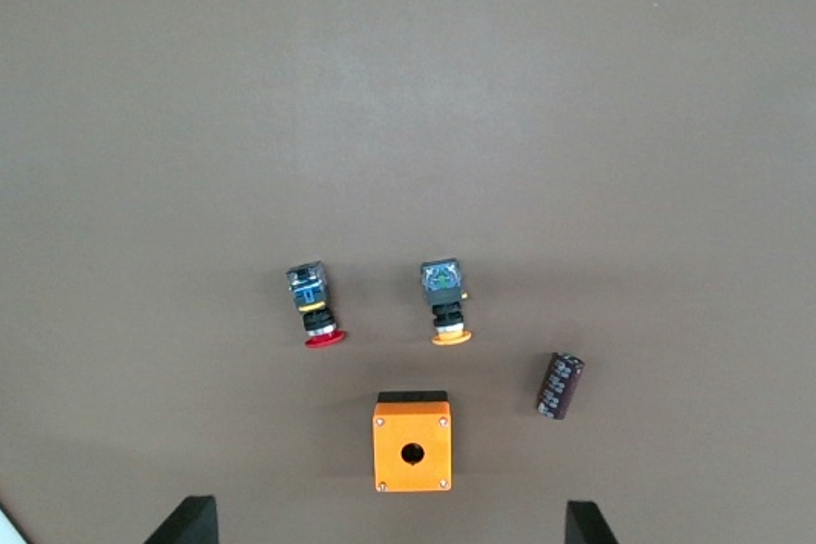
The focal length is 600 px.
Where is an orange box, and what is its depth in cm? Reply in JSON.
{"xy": [413, 420], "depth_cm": 54.9}
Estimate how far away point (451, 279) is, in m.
0.56
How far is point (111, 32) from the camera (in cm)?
52.6
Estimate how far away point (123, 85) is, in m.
0.54
